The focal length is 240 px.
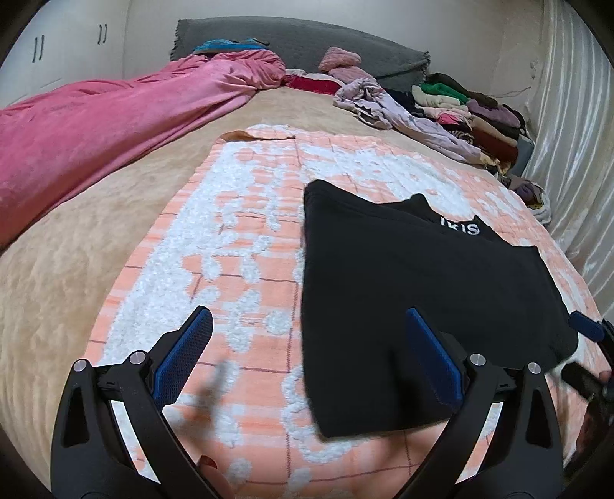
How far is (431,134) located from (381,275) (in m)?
0.842

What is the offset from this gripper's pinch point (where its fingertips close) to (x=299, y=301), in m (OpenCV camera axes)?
(-0.005, 0.009, 0.048)

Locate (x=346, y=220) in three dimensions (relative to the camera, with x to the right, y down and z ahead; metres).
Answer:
(0.037, -0.022, 0.217)

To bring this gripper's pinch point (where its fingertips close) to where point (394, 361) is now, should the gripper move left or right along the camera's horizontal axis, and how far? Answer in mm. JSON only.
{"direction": "right", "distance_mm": 56}

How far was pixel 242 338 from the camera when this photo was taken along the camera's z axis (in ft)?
0.481

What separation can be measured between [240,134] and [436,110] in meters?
1.573

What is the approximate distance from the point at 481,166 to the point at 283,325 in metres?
1.016

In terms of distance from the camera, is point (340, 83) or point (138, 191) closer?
point (138, 191)

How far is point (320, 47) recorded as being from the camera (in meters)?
1.349

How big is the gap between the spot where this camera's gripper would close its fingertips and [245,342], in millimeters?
53

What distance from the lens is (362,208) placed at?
9.19 inches

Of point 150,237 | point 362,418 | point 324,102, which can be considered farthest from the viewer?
point 324,102

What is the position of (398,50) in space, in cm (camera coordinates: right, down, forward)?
(76.5, -161.3, 136.0)

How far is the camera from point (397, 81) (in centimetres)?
149.8

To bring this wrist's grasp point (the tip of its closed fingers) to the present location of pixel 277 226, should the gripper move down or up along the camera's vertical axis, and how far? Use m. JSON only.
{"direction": "up", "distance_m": 0.053}

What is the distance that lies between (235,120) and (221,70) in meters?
0.254

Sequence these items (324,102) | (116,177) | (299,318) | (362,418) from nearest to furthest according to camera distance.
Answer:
(362,418) → (299,318) → (116,177) → (324,102)

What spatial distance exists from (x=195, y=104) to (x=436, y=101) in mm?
1627

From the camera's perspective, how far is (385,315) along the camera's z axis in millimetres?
154

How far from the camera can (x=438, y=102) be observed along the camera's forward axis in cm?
128.3

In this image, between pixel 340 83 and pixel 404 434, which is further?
pixel 340 83

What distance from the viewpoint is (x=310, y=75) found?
1322 millimetres

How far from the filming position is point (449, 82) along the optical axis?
1.207 metres

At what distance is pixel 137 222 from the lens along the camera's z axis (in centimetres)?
20.7

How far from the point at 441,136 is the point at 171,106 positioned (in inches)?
35.32

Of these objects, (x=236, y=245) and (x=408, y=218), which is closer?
(x=236, y=245)

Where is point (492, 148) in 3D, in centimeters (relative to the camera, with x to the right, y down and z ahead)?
(143.0, -74.1, 128.9)
